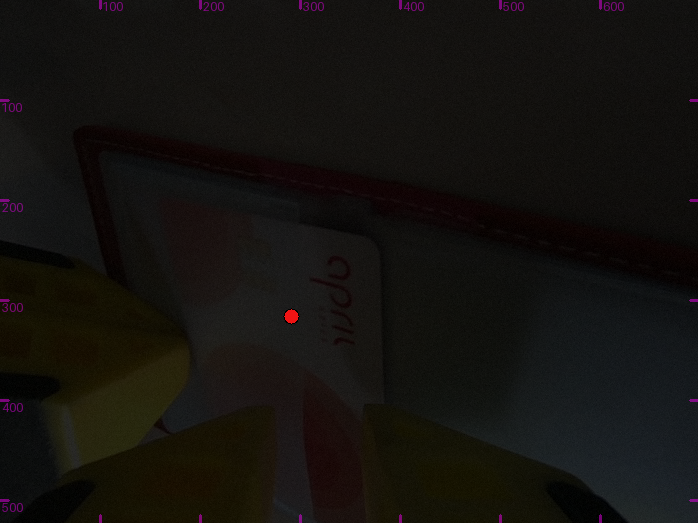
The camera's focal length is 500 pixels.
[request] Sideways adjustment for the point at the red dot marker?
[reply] Left: 0.006 m
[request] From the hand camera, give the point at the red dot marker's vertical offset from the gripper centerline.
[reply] Up: 0.014 m
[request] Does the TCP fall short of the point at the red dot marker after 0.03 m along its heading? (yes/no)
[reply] No
